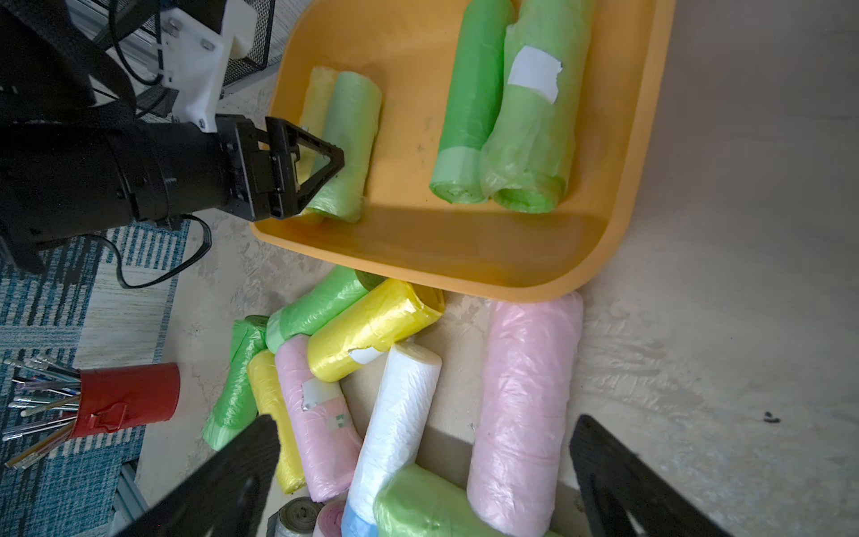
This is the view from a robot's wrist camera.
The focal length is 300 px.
Lining the jaws up with the light green roll at <356, 99> requires a translation of 7 centimeters left and 9 centimeters up.
The gripper's remaining advance to be level with the pink roll at <535, 332> is 8 centimeters.
Along the gripper's pointing direction, the light green roll at <356, 99> lies ahead of the fingertips by 28 centimeters.
Relative to the gripper, the pink roll at <535, 332> is on the right.
